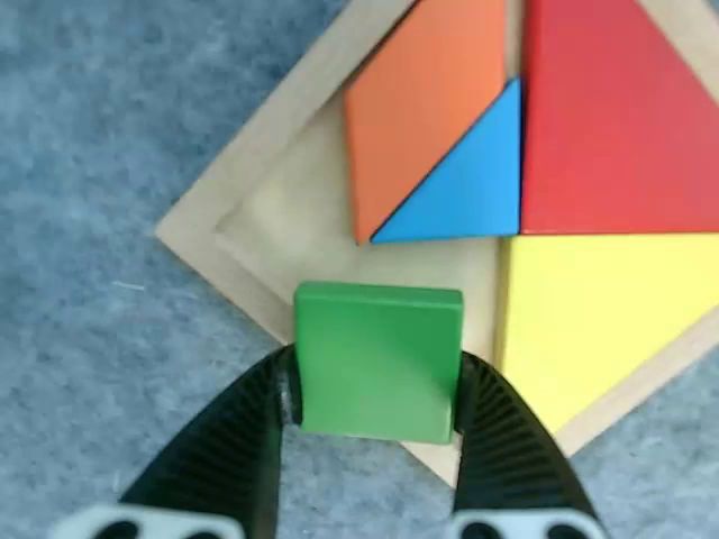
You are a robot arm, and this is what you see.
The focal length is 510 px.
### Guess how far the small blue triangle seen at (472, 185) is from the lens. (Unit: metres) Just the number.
0.116

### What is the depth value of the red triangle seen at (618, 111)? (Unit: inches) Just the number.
4.4

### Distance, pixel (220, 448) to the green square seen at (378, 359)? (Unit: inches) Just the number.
1.4

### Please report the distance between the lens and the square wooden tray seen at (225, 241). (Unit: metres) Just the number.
0.125

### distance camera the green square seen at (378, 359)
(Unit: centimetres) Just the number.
10.9

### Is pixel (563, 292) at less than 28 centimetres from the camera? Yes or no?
Yes.

